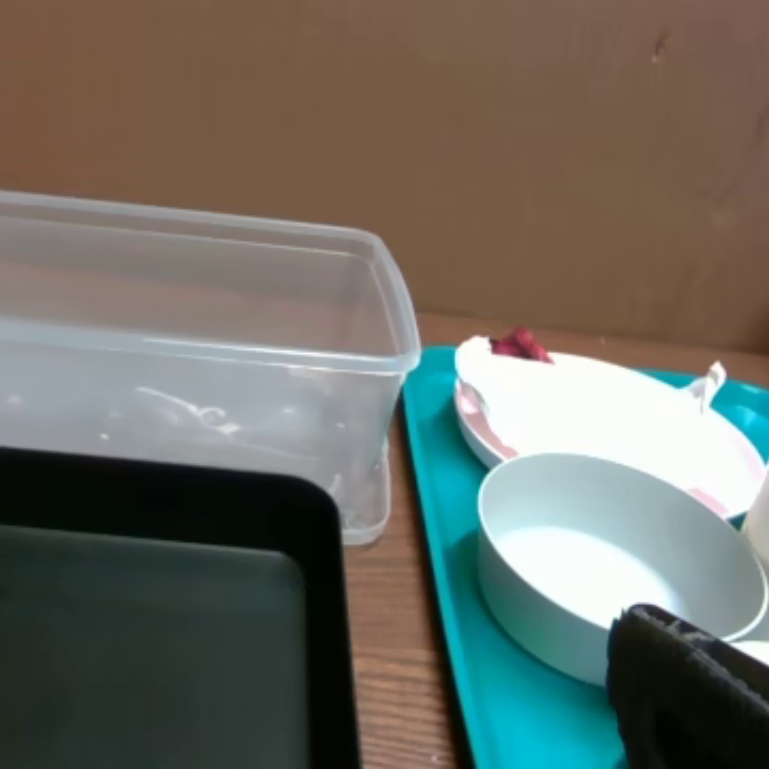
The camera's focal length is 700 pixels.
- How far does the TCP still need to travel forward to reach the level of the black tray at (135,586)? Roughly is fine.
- Close to 169 millimeters.
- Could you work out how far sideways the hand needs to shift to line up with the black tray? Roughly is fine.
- About 66 millimeters left.
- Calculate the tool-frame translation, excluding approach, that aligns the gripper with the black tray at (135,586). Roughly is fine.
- Go 66 millimeters left and 145 millimeters down.
